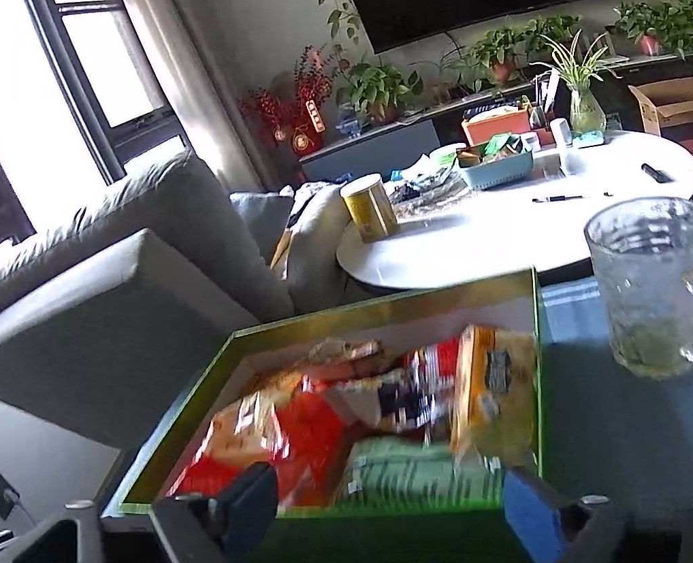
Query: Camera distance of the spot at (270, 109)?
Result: 2285mm
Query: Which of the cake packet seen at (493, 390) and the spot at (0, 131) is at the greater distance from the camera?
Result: the spot at (0, 131)
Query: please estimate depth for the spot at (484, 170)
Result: 949mm
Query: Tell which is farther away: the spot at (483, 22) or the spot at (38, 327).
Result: the spot at (483, 22)
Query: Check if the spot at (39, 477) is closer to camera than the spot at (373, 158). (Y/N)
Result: Y
